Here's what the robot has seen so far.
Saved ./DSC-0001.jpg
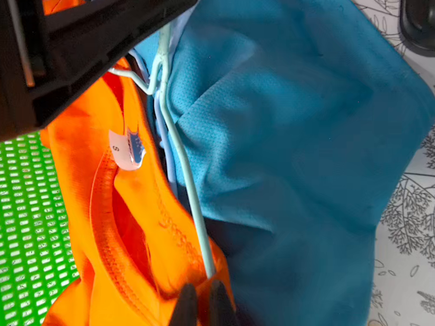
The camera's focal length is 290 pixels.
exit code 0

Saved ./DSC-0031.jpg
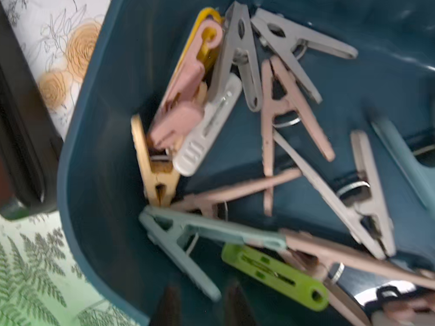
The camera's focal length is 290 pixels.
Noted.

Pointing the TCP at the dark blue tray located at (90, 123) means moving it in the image up.
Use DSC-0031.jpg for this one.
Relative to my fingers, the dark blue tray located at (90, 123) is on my left.
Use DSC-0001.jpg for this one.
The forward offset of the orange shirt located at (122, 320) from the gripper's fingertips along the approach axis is 0.04 m.
